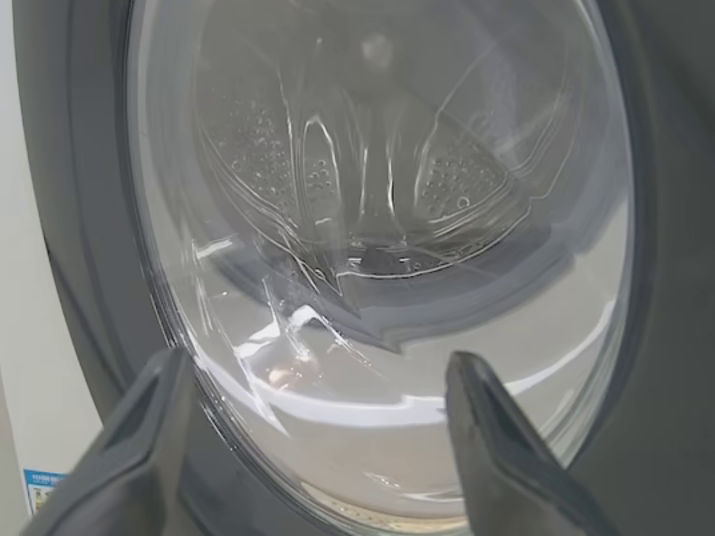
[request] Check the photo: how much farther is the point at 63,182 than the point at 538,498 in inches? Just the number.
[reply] 12.2
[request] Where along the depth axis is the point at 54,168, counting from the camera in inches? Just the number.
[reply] 15.1
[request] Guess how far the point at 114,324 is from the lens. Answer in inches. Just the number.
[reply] 16.1
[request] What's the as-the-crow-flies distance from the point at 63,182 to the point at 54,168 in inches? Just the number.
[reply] 0.4
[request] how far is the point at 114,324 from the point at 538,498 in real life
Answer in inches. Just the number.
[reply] 14.7
